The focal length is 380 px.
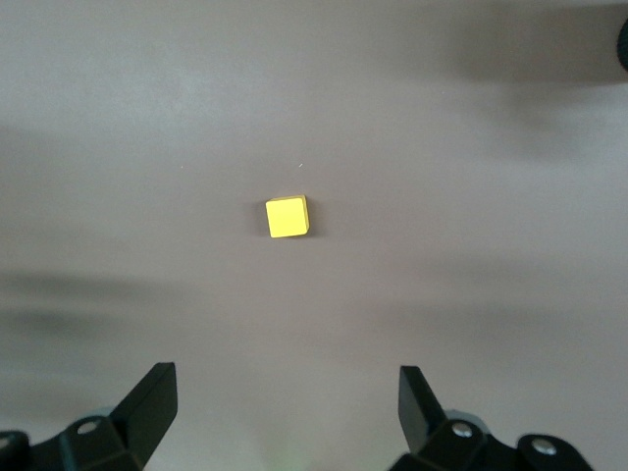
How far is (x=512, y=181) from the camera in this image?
0.533 meters

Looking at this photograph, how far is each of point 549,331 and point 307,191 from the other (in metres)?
0.425

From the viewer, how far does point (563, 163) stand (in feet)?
1.720

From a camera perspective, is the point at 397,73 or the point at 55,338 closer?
the point at 397,73

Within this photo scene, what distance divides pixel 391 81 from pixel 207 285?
399 millimetres

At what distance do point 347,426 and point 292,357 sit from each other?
15.2 cm

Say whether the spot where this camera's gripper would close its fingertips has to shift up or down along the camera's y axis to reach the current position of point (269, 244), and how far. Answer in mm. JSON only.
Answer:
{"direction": "up", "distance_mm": 48}

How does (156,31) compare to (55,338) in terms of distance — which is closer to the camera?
(156,31)

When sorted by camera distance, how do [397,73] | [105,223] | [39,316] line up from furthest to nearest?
[39,316] > [105,223] > [397,73]

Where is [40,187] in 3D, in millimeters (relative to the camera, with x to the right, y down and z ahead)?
(-416, -74, 567)

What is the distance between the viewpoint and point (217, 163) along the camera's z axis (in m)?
0.548

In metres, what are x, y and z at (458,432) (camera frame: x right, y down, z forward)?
(0.039, 0.054, 0.104)

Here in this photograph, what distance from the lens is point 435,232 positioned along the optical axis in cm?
55.3

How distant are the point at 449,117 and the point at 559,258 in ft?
0.865

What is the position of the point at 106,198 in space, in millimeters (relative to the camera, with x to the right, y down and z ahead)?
(-315, -58, 566)

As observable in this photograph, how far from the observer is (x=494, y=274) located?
1.841ft

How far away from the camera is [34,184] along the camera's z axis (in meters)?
0.566

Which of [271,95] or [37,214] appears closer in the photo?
[271,95]

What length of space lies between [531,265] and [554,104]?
226 millimetres

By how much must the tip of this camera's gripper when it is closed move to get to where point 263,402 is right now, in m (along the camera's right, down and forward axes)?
(-0.077, 0.214, 0.460)

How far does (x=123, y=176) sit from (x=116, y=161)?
0.023 metres

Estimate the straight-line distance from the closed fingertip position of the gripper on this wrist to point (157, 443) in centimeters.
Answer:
5.6

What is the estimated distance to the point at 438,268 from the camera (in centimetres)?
56.4

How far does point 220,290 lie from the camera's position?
58.7 cm

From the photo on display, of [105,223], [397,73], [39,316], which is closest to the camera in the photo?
[397,73]

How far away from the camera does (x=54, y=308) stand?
0.606 meters

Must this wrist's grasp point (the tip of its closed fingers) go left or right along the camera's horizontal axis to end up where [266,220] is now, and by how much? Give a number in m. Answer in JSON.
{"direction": "left", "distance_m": 0.063}
